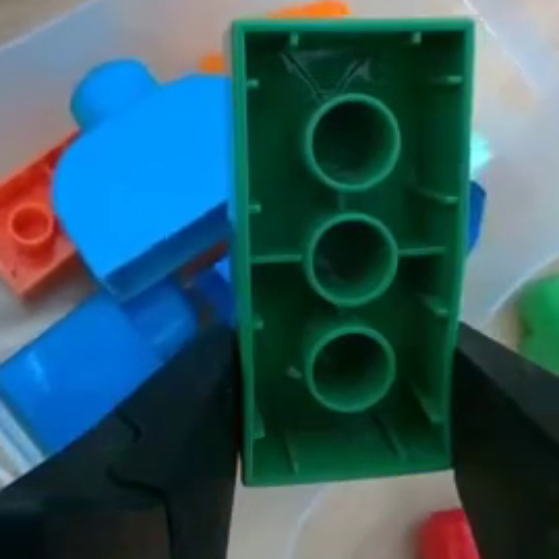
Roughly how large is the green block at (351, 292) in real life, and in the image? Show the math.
Physical size ≈ 6.4 cm
Opposite edges: (351, 19), (351, 477)
Apparent size = 477 - 19 = 458 px
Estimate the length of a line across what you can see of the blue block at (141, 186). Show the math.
Physical size ≈ 6.1 cm
Opposite edges: (141, 81), (141, 290)
Apparent size = 290 - 81 = 209 px
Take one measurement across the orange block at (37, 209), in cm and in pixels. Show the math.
Physical size ≈ 3.5 cm
Opposite edges: (12, 173), (75, 263)
Apparent size = √((75 - 12)² + (263 - 173)²) = 110 px
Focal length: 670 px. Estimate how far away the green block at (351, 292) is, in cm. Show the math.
Depth = focal length · physical size / apparent size = 670 · 6.4 / 458 = 9.4 cm
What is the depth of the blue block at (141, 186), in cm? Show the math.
Depth = focal length · physical size / apparent size = 670 · 6.1 / 209 = 19.6 cm
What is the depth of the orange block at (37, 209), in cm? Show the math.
Depth = focal length · physical size / apparent size = 670 · 3.5 / 110 = 21.3 cm
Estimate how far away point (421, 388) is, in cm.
10.3
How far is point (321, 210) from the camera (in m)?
0.100
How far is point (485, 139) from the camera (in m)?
0.300
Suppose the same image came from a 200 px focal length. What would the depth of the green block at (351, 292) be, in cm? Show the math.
Depth = focal length · physical size / apparent size = 200 · 6.4 / 458 = 2.8 cm
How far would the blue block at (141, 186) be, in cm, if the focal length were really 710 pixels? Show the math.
Depth = focal length · physical size / apparent size = 710 · 6.1 / 209 = 20.7 cm
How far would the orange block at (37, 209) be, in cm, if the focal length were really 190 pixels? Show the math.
Depth = focal length · physical size / apparent size = 190 · 3.5 / 110 = 6.0 cm
